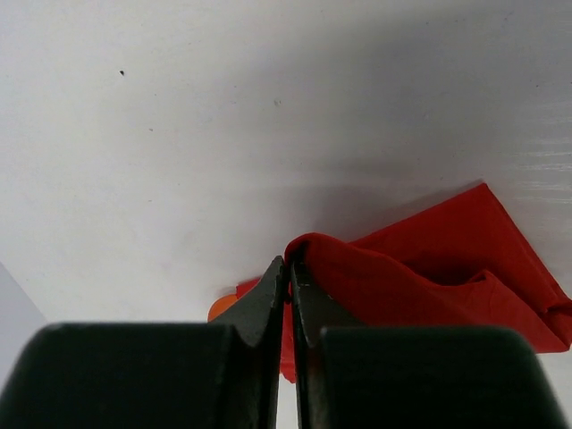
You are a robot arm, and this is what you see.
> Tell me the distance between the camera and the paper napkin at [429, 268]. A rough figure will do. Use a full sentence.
The paper napkin at [429, 268] is at a depth of 138 millimetres.
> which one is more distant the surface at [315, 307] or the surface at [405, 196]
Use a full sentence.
For the surface at [315, 307] versus the surface at [405, 196], the deeper object is the surface at [405, 196].
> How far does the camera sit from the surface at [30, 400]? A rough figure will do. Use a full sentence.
The camera depth at the surface at [30, 400] is 31 millimetres.
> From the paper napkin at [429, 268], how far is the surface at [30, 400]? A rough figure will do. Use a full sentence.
The direct distance between the paper napkin at [429, 268] and the surface at [30, 400] works out to 132 millimetres.
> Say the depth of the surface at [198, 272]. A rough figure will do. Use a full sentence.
In this image, the depth of the surface at [198, 272] is roughly 228 millimetres.
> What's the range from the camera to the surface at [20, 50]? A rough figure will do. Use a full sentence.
Looking through the camera, the surface at [20, 50] is about 196 millimetres away.
